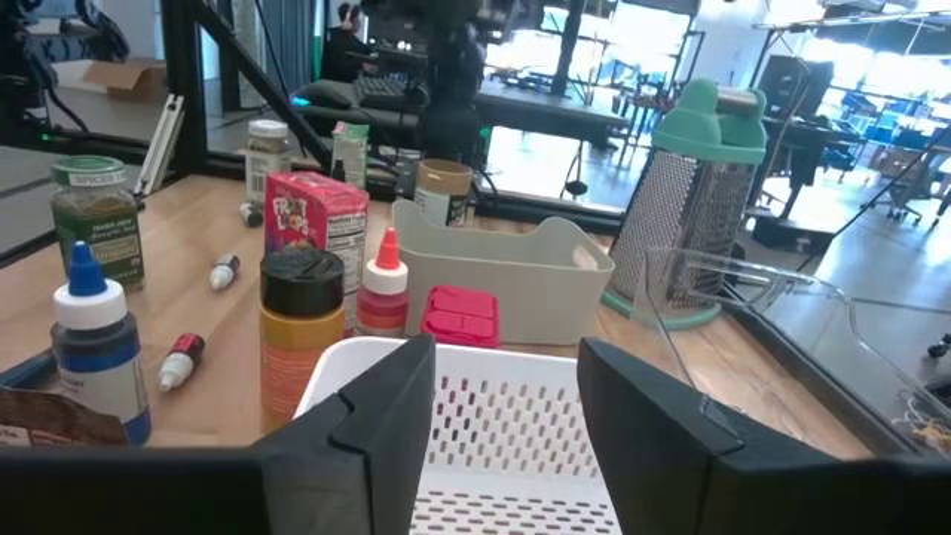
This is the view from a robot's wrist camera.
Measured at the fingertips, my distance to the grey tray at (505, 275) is twenty-nine centimetres.
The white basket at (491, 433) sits twenty-eight centimetres from the camera.
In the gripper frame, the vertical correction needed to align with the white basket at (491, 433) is thirteen centimetres down.
